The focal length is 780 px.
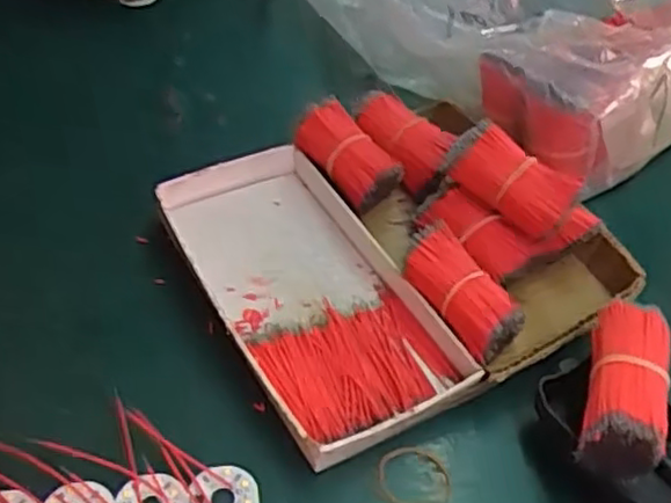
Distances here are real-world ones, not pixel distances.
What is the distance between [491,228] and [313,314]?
104 millimetres

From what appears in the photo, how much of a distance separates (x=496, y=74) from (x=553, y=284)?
0.421 feet

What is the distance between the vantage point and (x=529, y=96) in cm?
44.4

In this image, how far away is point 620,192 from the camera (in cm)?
49.6

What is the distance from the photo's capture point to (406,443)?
361 millimetres

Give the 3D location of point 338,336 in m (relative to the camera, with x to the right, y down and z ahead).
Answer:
(0.002, 0.043, 0.388)

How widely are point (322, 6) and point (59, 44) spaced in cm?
19.0

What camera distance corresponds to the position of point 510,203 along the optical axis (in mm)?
401

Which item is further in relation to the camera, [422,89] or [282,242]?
[422,89]

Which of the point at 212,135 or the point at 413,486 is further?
the point at 212,135

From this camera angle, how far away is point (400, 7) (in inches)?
21.22

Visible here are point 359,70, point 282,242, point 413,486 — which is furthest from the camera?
point 359,70

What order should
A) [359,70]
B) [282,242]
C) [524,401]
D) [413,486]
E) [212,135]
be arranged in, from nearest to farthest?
[413,486] < [524,401] < [282,242] < [212,135] < [359,70]

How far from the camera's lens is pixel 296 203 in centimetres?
45.5

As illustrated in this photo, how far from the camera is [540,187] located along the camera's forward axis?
395mm

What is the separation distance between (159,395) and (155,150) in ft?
0.549

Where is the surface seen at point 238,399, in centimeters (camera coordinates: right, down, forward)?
(-4.6, 7.1, 36.9)

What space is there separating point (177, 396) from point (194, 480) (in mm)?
47

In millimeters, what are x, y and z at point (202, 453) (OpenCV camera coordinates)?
(-60, 91, 349)

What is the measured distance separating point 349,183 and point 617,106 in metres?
0.154

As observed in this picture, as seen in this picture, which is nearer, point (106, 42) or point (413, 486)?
point (413, 486)

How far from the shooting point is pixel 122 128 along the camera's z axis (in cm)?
48.8

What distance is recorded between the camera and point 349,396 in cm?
35.9
